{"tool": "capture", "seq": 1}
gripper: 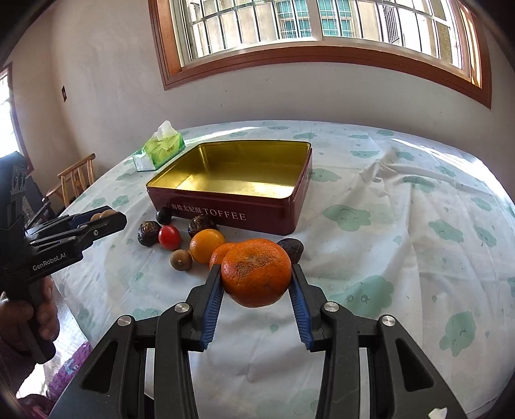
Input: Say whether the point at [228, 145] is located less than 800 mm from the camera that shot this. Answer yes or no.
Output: yes
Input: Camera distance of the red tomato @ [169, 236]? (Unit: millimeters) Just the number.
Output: 226
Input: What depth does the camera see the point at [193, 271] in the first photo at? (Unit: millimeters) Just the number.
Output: 207
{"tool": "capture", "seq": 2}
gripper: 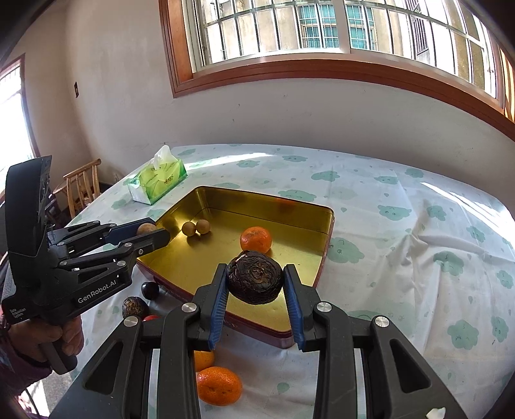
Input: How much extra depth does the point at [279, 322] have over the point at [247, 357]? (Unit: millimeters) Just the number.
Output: 29
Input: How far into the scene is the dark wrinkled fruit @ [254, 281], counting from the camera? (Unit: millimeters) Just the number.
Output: 105
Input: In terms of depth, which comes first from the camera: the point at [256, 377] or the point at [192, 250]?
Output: point at [256, 377]
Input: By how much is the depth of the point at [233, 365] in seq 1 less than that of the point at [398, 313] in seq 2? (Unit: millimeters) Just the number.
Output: 40
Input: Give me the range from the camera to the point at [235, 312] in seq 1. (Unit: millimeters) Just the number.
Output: 165
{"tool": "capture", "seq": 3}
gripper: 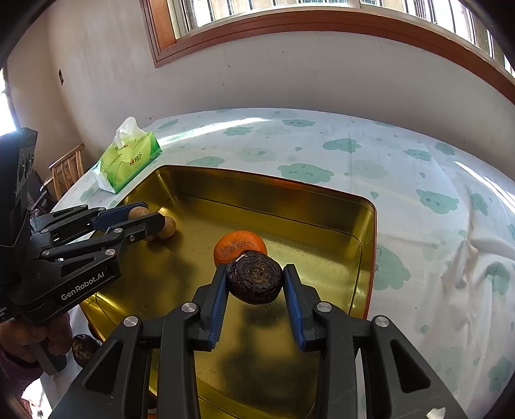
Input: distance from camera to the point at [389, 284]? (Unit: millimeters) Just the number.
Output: 133
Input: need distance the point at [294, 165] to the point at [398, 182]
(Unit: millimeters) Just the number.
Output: 148
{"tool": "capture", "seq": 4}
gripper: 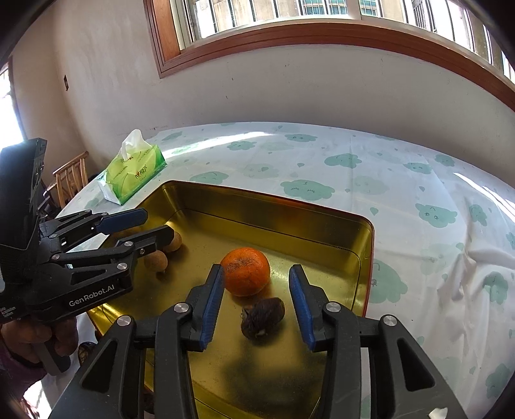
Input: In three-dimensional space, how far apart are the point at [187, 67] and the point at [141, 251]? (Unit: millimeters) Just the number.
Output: 746
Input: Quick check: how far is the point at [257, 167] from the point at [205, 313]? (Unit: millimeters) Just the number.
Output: 273
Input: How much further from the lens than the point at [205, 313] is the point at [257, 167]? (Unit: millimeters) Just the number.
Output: 242
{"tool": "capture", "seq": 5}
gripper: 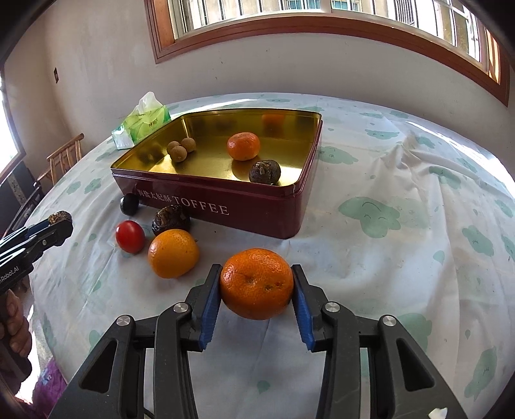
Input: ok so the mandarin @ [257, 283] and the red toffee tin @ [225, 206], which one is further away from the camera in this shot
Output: red toffee tin
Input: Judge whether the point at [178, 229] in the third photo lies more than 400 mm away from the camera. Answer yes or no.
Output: no
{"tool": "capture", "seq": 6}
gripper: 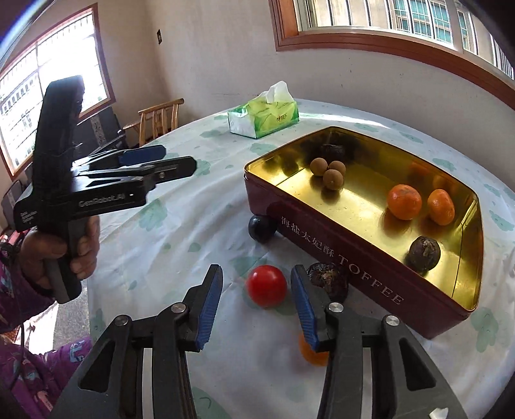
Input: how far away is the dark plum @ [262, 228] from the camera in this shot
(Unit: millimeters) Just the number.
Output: 175
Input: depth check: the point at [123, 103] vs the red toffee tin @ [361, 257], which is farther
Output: point at [123, 103]
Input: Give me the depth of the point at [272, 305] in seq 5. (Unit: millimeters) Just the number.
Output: 94
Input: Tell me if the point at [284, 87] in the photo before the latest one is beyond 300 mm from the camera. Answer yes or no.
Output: yes
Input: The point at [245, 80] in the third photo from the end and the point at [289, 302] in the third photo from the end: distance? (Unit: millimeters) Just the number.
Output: 634
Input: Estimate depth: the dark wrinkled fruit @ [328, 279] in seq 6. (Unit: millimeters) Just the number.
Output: 122
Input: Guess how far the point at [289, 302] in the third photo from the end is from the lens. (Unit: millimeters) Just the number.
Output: 154
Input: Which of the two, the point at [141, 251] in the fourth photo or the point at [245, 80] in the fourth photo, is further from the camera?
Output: point at [245, 80] in the fourth photo
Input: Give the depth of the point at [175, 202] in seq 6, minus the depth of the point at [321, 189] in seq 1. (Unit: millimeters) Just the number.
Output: -42
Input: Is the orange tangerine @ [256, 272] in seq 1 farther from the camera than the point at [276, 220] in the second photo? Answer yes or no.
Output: no
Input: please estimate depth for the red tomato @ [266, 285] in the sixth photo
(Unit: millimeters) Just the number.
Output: 127
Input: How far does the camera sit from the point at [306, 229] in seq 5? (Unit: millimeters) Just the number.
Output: 163
